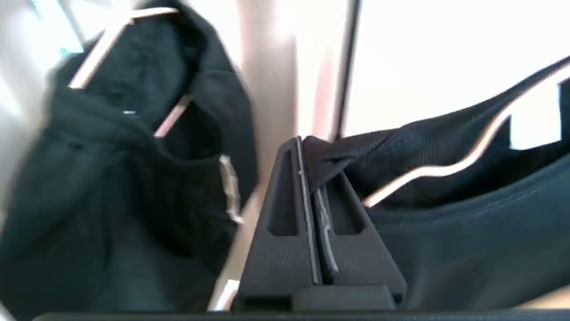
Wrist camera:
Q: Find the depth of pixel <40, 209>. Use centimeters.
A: Approximately 30.0 cm.
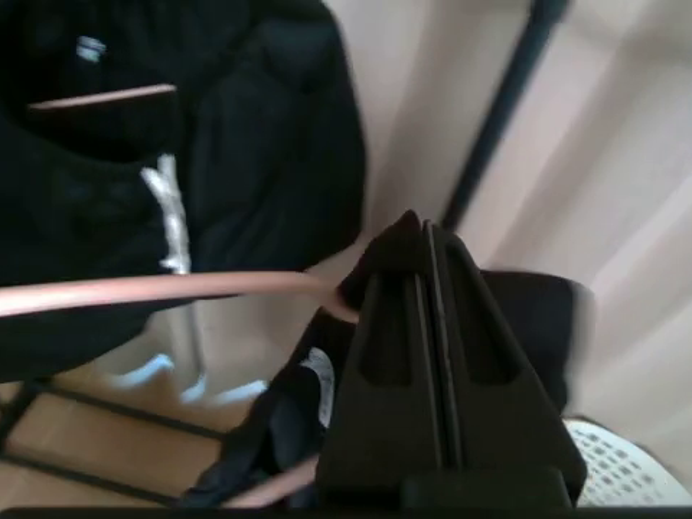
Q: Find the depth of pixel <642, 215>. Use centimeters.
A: Approximately 52.6 cm.
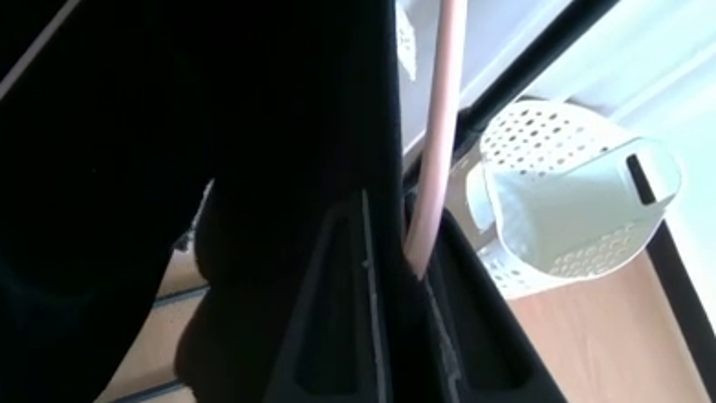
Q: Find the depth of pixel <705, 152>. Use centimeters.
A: Approximately 144.5 cm.
